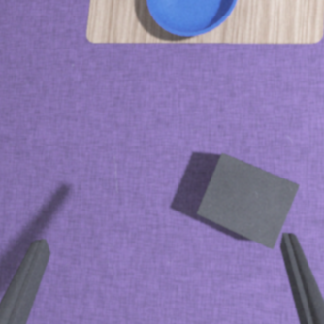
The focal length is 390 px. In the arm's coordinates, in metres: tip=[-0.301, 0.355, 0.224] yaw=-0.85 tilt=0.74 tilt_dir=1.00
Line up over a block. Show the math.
Block: at (247, 200)
Spot straight below the gripper: (234, 204)
Gap right in the image ≈ 0.011 m
Gap up in the image ≈ 0.004 m
Image right, in the arm's axes = (cos(yaw), sin(yaw)) = (cos(-0.85), sin(-0.85)) = (0.660, -0.751)
Image up, in the arm's axes = (-sin(yaw), cos(yaw)) = (0.751, 0.660)
Move = gap right × image right + gap up × image up = 0.011 × (0.660, -0.751) + 0.004 × (0.751, 0.660) = (0.010, -0.006) m
New position = tip + move = (-0.301, 0.355) + (0.010, -0.006) = (-0.291, 0.349) m
Length of the move = √(0.010² + (-0.006)²) = 0.012 m
Lined up already (within 0.02 m)? 0.012 < 0.02, so yes
